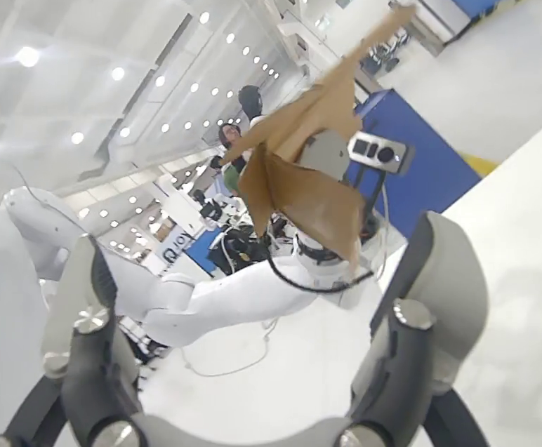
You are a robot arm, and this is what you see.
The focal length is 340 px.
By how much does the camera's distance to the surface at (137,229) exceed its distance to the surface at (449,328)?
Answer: 6.07 m
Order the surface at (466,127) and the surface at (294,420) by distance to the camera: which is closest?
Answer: the surface at (294,420)
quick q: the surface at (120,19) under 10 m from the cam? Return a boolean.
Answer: true
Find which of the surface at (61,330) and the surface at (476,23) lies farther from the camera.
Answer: the surface at (476,23)
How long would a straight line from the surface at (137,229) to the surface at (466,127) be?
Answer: 5.29 m
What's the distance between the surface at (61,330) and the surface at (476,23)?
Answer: 6.64 m
